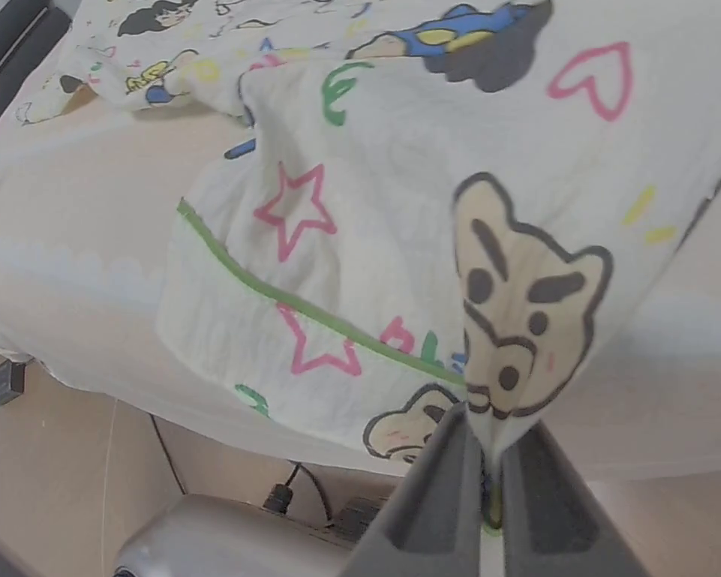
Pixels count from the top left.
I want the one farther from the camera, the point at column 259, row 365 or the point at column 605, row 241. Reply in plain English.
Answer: Seen from the camera, of the point at column 259, row 365 and the point at column 605, row 241 the further one is the point at column 259, row 365.
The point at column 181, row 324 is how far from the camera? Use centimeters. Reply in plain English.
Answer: The z-distance from the camera to the point at column 181, row 324 is 11.3 cm.
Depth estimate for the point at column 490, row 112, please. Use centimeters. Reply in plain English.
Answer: The point at column 490, row 112 is at a depth of 7.5 cm.
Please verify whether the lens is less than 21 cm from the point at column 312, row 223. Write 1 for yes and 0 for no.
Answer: 1
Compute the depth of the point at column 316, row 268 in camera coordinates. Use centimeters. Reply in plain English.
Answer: The range from the camera to the point at column 316, row 268 is 9.5 cm.
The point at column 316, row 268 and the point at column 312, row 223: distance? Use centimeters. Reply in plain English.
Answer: A straight line from the point at column 316, row 268 to the point at column 312, row 223 would be 1.1 cm long.
